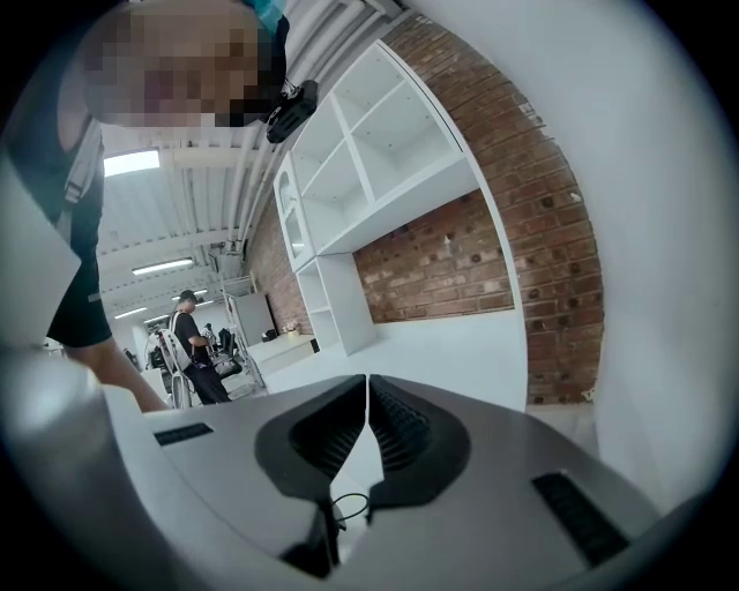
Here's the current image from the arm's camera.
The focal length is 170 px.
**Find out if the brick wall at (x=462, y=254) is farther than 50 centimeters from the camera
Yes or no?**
yes

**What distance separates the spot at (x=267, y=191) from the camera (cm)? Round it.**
approximately 182 centimeters

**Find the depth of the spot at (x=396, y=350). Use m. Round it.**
approximately 0.71 meters

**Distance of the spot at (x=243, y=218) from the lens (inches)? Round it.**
approximately 81 inches

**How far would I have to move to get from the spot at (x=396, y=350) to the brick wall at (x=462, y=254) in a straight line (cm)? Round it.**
approximately 48 centimeters

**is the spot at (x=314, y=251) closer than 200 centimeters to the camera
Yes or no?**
yes

